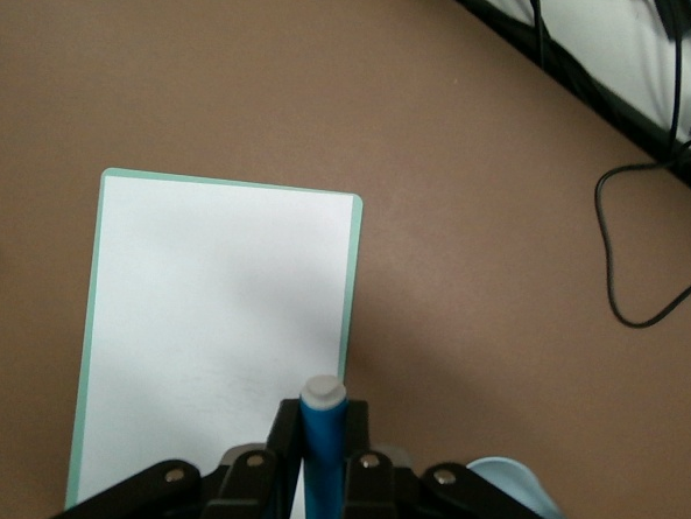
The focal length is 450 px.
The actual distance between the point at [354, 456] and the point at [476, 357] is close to 27.3 cm.
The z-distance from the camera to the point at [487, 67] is 37.4 cm.
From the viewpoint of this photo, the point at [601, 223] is 36.7 cm away.
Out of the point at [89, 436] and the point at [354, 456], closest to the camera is the point at [354, 456].
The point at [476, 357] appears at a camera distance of 37.0 cm.
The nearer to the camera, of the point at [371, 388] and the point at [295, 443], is the point at [295, 443].
